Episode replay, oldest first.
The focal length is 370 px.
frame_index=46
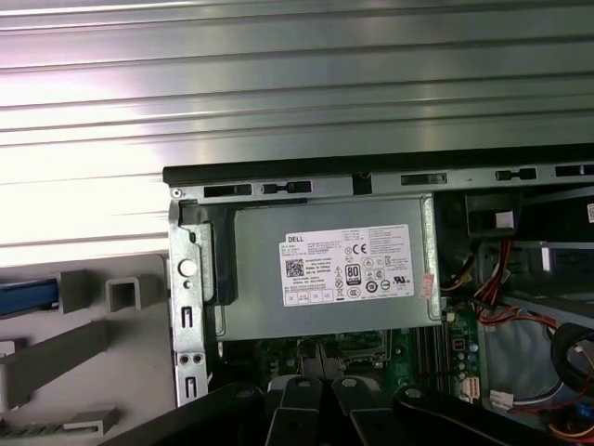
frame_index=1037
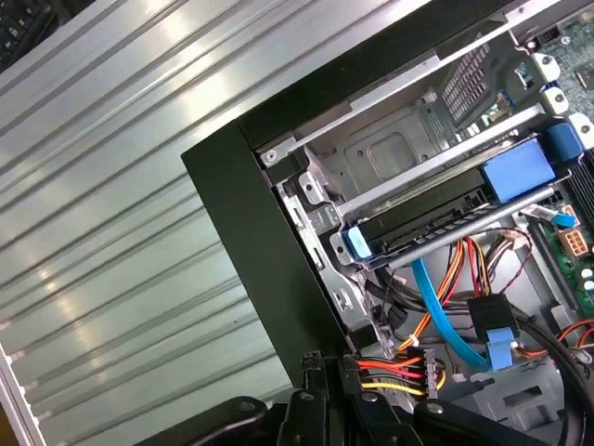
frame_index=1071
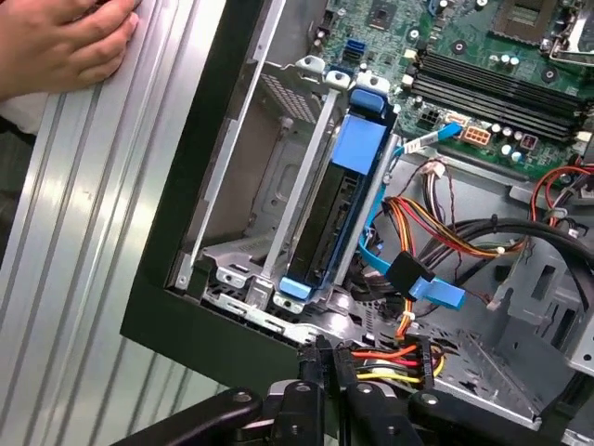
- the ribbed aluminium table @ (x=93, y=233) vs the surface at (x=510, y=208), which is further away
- The ribbed aluminium table @ (x=93, y=233).
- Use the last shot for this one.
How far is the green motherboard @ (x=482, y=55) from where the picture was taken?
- 30.2 centimetres.
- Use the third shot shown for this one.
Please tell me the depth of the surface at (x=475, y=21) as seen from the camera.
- 30.2 centimetres.
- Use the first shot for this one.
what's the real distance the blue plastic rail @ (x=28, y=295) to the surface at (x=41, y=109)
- 20.1 centimetres.
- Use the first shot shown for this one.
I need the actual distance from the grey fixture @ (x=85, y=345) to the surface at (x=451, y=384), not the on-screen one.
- 34.0 centimetres.
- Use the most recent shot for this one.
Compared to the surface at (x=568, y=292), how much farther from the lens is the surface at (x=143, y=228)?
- 7.9 centimetres.
